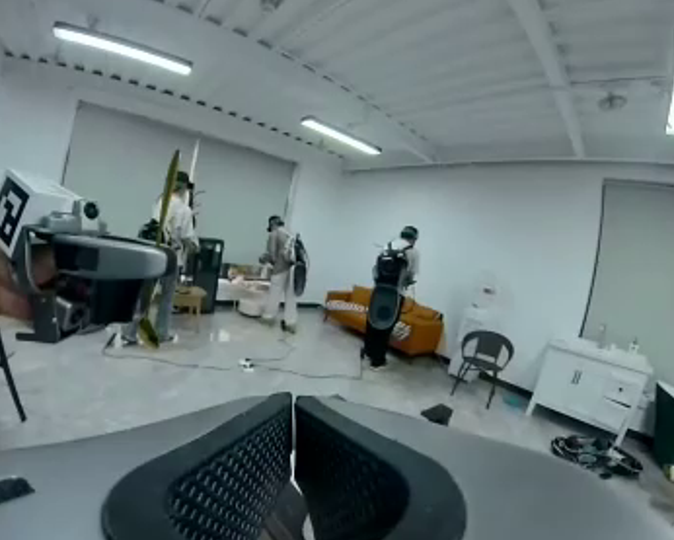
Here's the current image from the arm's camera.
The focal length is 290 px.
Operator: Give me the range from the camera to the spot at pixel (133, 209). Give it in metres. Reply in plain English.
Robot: From where the picture was taken, the spot at pixel (133, 209) is about 3.294 m away.
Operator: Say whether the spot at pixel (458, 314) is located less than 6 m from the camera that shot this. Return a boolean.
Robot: True
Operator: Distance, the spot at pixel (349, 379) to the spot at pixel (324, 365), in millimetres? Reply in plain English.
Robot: The vector from the spot at pixel (349, 379) to the spot at pixel (324, 365) has a length of 333 mm.
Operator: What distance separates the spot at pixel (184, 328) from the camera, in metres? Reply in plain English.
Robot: From the lens, the spot at pixel (184, 328) is about 3.070 m away.
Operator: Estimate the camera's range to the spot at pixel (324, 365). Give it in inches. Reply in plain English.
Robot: In this image, the depth of the spot at pixel (324, 365) is roughly 121.5 in.
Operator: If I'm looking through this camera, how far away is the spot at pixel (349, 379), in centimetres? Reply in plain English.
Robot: Seen from the camera, the spot at pixel (349, 379) lies at a depth of 289.6 cm.
